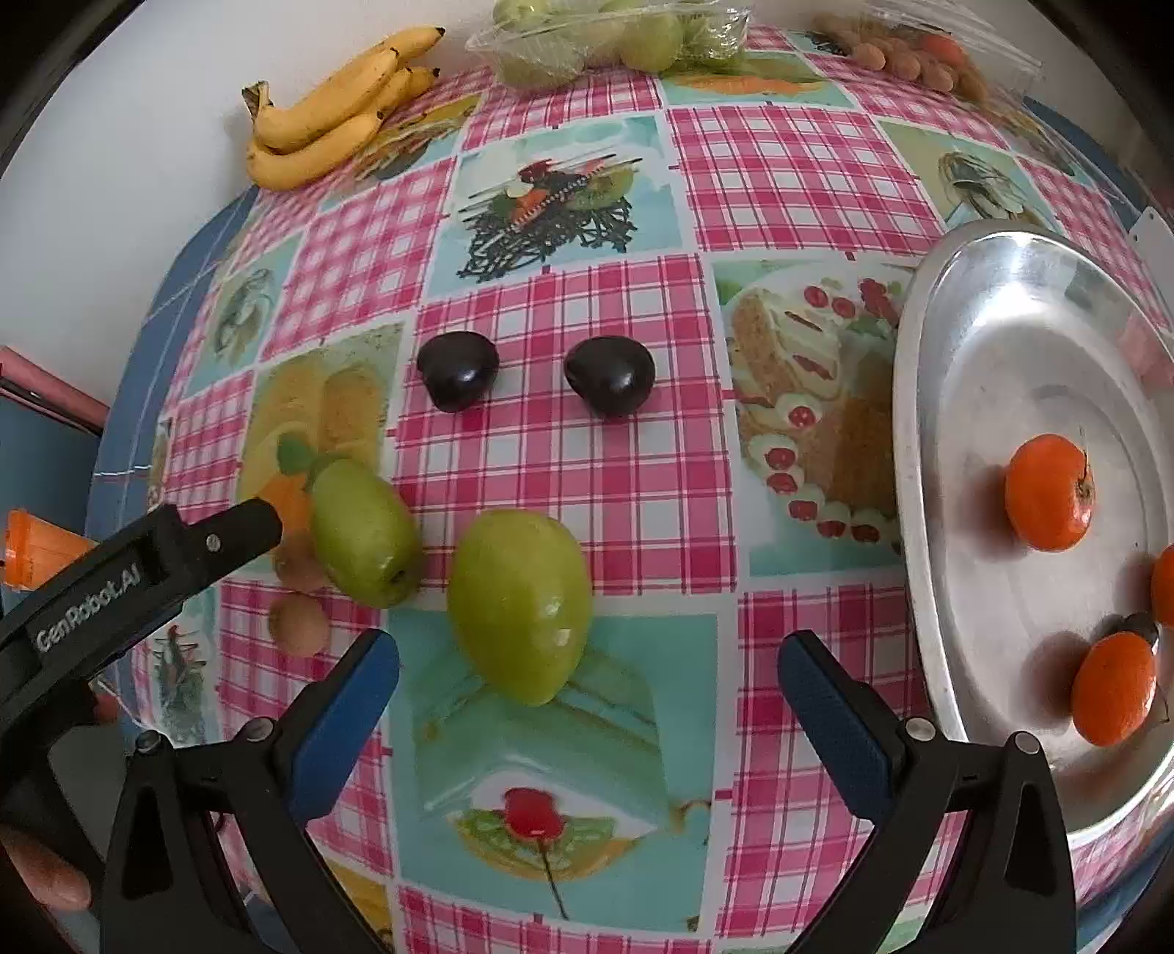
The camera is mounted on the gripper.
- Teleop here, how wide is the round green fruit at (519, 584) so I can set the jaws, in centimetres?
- 3.7 centimetres
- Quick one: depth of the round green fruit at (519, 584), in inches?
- 4.1 inches
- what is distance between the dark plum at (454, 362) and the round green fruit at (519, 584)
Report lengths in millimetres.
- 79 millimetres
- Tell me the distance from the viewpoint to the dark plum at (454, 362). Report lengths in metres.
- 0.138 metres
